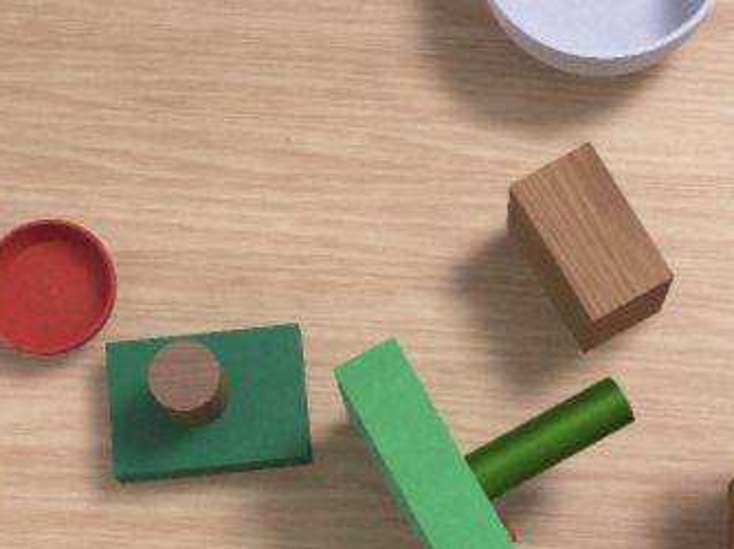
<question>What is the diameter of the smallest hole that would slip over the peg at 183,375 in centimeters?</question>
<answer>2.9 centimeters</answer>
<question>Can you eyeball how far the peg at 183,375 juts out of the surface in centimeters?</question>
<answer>3.3 centimeters</answer>
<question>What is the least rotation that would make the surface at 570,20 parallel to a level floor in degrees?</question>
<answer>0 deg</answer>
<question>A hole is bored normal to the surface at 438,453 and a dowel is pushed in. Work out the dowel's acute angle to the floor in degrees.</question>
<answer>90 deg</answer>
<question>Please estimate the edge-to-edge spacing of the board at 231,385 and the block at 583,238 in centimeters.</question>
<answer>10.0 centimeters</answer>
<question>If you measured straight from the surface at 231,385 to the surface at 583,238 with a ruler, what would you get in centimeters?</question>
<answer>15.8 centimeters</answer>
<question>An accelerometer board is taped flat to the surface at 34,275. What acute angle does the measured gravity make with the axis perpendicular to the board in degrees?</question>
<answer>0 deg</answer>
